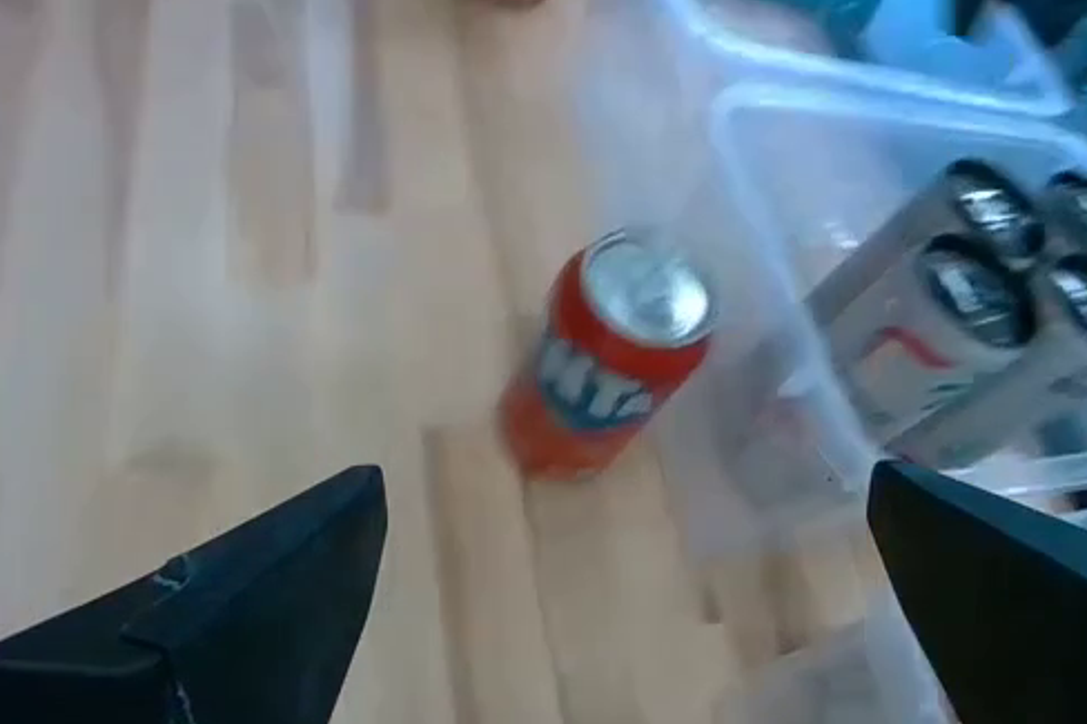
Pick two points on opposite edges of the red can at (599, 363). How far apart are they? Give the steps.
Actual size ≈ 5.3 cm
Opposite edges: (543, 335), (667, 397)
Size in pixels = √((667 − 543)² + (397 − 335)²) = 139 px
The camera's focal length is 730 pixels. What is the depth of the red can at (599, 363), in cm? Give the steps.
Distance from the camera = focal length × actual size ÷ size in pixels = 730 × 5.3 ÷ 139 = 27.8 cm
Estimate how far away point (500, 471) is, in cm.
34.7
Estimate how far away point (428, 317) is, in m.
0.376
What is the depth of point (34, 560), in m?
0.267
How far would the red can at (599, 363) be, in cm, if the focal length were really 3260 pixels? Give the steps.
Distance from the camera = focal length × actual size ÷ size in pixels = 3260 × 5.3 ÷ 139 = 124.3 cm
